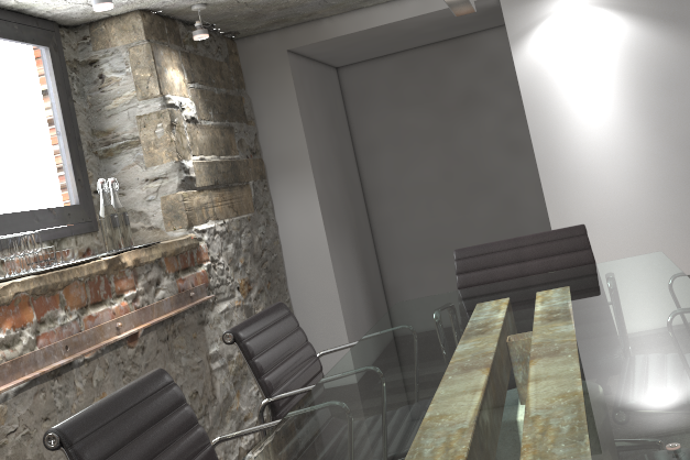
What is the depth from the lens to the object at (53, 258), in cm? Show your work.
Opposite edges: (26, 262), (76, 251)
Real span across the line of sight ~ 18.3 cm
Span in the image = sqrt((76 - 26)**2 + (262 - 251)**2) = 51 px
Focal length ~ 980 px
Depth = focal length * real span / span in the image = 980 * 18.3 / 51 = 351.6 cm
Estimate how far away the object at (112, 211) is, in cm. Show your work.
Opposite edges: (105, 178), (114, 251)
Real span across the line of sight ~ 29.3 cm
Span in the image = sqrt((114 - 105)**2 + (251 - 178)**2) = 74 px
Depth = focal length * real span / span in the image = 980 * 29.3 / 74 = 388.0 cm
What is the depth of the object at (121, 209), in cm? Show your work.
Opposite edges: (108, 178), (129, 248)
Real span across the line of sight ~ 29.8 cm
Span in the image = sqrt((129 - 108)**2 + (248 - 178)**2) = 73 px
Depth = focal length * real span / span in the image = 980 * 29.8 / 73 = 400.1 cm
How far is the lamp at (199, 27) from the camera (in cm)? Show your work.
Opposite edges: (196, 4), (201, 41)
Real span across the line of sight ~ 18.0 cm
Span in the image = sqrt((201 - 196)**2 + (41 - 4)**2) = 37 px
Depth = focal length * real span / span in the image = 980 * 18.0 / 37 = 476.8 cm
